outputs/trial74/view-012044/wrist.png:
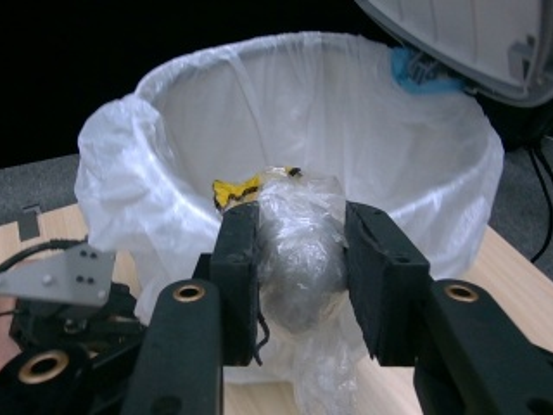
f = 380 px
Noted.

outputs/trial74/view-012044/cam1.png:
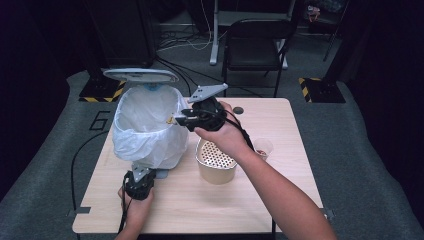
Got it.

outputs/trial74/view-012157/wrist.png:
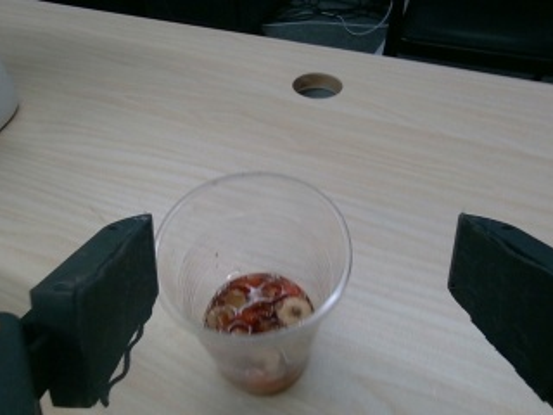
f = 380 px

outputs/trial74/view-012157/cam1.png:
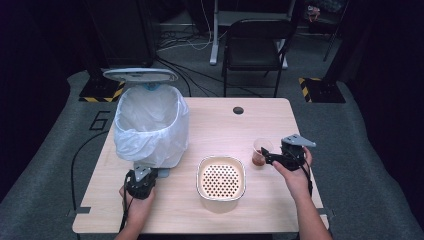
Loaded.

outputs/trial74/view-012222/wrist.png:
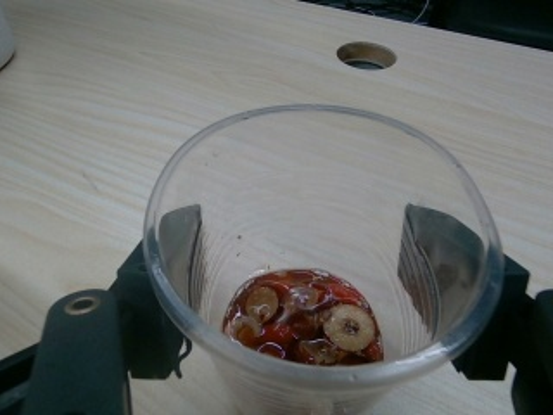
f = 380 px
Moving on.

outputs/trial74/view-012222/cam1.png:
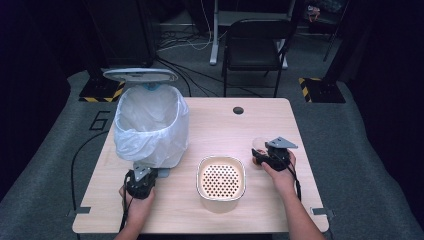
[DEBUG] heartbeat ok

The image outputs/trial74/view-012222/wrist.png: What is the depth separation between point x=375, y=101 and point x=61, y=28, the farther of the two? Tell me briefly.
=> Approximately 7.1 cm.
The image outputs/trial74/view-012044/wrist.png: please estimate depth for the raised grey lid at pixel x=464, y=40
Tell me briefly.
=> It's roughly 22.3 cm from the lens.
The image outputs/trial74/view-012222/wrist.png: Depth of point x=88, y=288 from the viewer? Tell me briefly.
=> 16.6 cm or so.
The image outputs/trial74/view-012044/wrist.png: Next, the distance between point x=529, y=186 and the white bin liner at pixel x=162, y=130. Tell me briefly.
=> Roughly 172.5 cm in a straight line.
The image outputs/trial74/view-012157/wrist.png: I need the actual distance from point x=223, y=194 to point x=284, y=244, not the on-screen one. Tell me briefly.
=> 4.0 cm
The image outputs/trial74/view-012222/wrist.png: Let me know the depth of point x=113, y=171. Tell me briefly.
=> The camera is 21.7 cm from point x=113, y=171.
